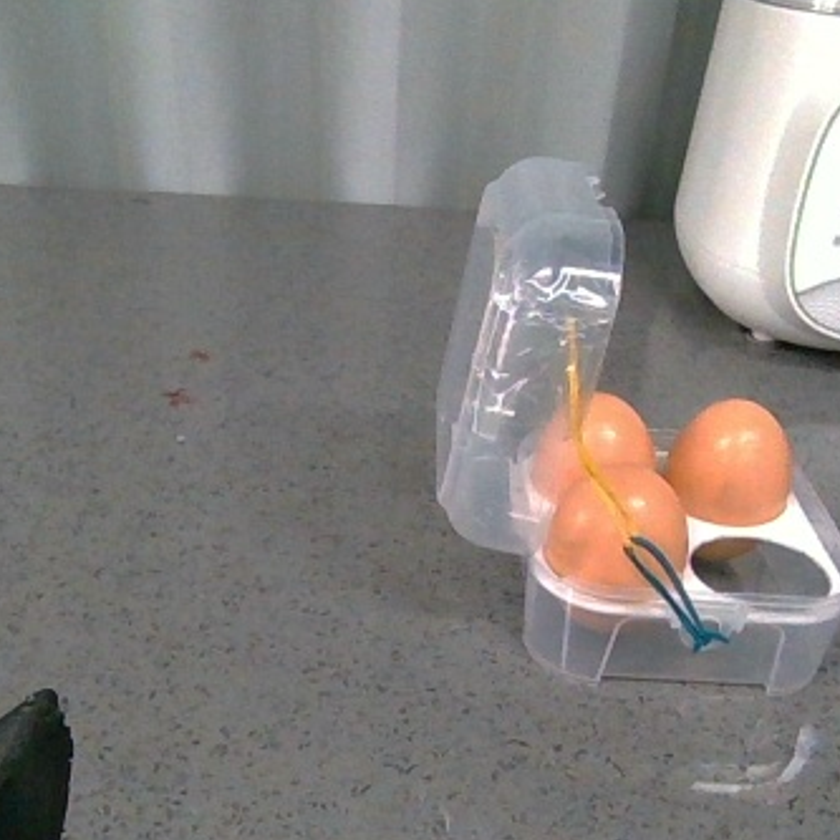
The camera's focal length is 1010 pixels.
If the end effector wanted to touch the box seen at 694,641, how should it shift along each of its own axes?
7.9 cm right / 10.7 cm down / 15.5 cm forward
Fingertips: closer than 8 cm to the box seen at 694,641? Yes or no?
no
